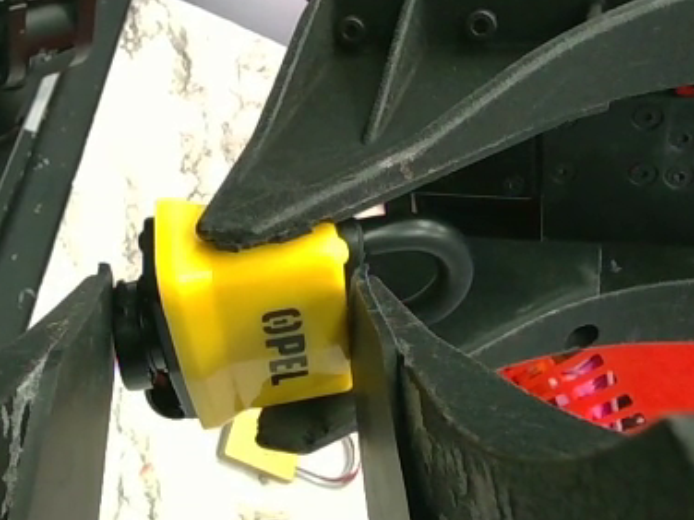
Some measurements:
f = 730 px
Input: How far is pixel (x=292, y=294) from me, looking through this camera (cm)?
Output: 13 cm.
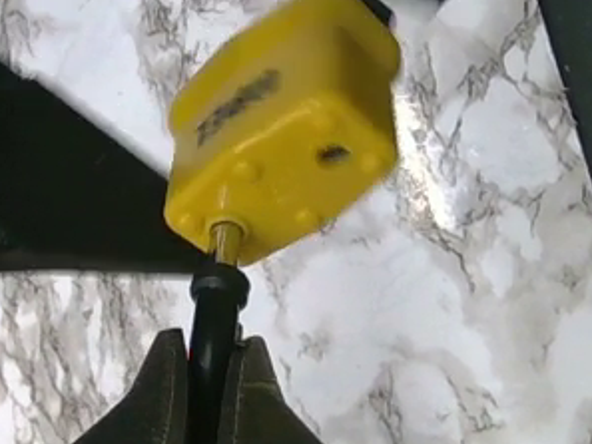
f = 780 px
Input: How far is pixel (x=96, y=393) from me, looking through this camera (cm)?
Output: 43 cm.
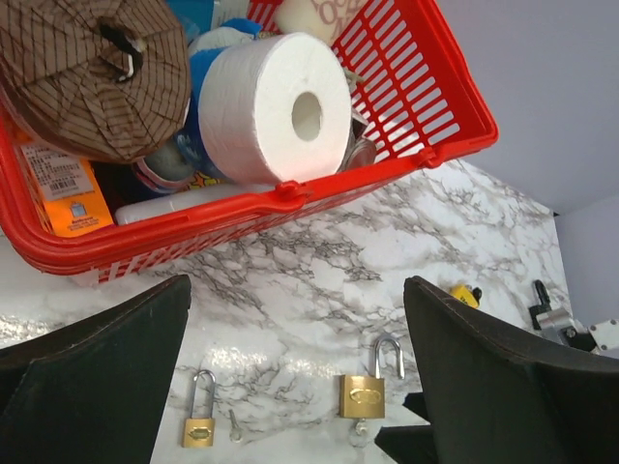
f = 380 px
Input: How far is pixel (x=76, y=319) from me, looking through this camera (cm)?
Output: 36 cm.
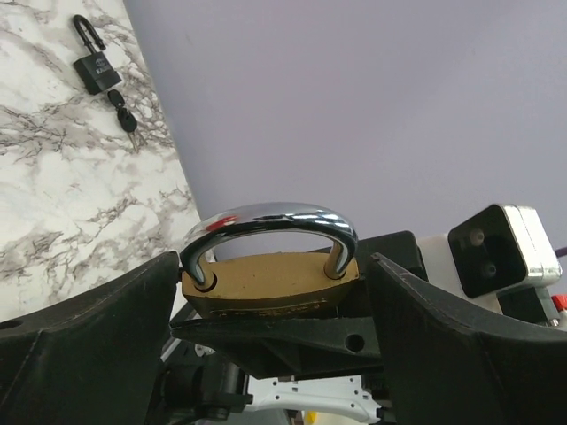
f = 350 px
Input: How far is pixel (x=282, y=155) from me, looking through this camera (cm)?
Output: 67 cm.
